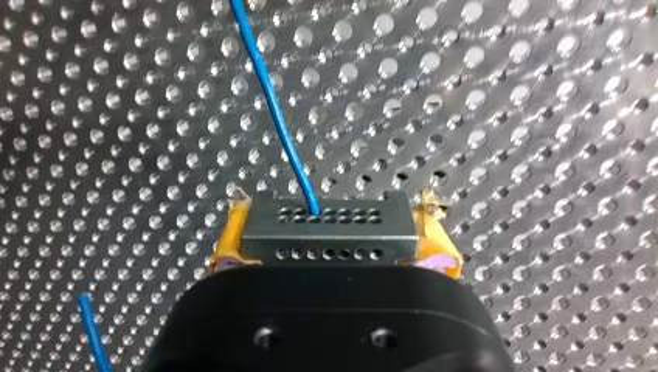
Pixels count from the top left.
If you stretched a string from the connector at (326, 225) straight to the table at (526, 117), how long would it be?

It's about 0.148 metres.

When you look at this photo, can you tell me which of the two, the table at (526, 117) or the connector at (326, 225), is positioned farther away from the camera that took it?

The table sits farther back.

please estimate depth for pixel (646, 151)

It's 0.217 metres away.

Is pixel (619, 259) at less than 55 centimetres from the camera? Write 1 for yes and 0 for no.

1

